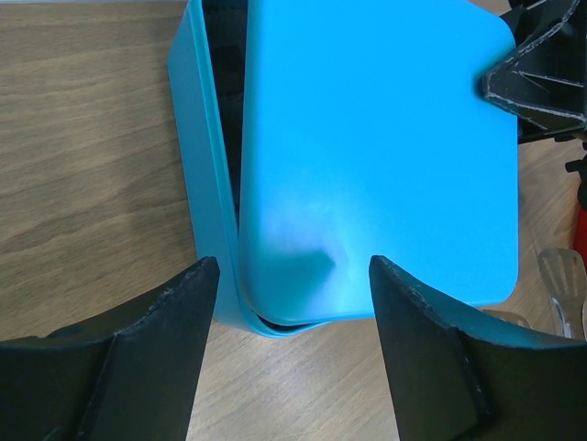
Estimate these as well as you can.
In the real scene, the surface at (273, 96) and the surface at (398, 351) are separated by 11.2 centimeters, point to point.
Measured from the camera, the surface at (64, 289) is 17.3 centimeters away.
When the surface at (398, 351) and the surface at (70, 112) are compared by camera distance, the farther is the surface at (70, 112).
